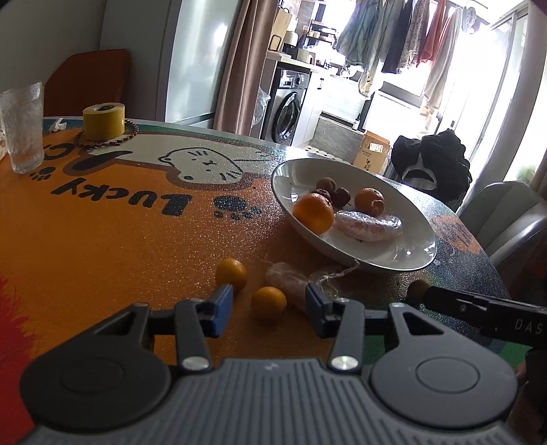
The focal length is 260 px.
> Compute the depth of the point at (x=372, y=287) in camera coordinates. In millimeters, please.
approximately 225 mm
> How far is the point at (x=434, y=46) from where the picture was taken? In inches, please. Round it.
approximately 48 in
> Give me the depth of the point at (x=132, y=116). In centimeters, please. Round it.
approximately 83 cm
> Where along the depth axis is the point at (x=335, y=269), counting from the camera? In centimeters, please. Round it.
approximately 23 cm
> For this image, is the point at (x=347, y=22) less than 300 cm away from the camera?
yes
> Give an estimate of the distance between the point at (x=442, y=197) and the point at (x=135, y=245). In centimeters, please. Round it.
approximately 124 cm
